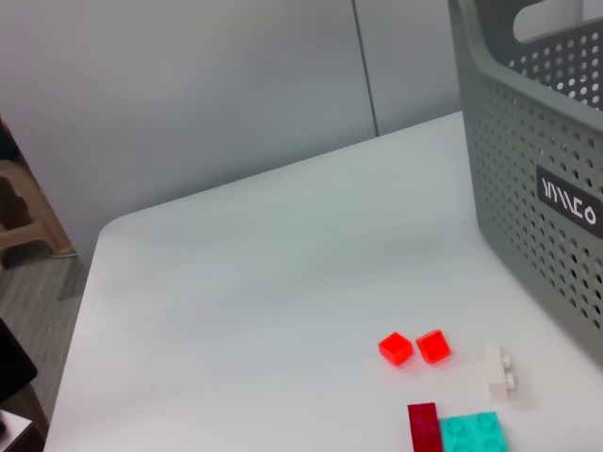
**distance from camera to the black label at column 568, row 203?**
Around 297 mm

**distance from camera to pixel column 239, row 116?**
Around 663 mm

**distance from camera to pixel column 362, row 146?**
Around 670 mm

**distance from camera to pixel column 31, row 227?**
Around 2244 mm

**distance from camera to pixel column 481, row 165?**
Around 401 mm

**distance from camera to pixel column 583, row 94?**
Around 465 mm

**Report the depth difference of pixel column 32, row 229 with respect to pixel column 511, row 35.**
Around 1815 mm

**what's the real distance the black label at column 568, row 203 to pixel column 481, row 165**
Around 109 mm

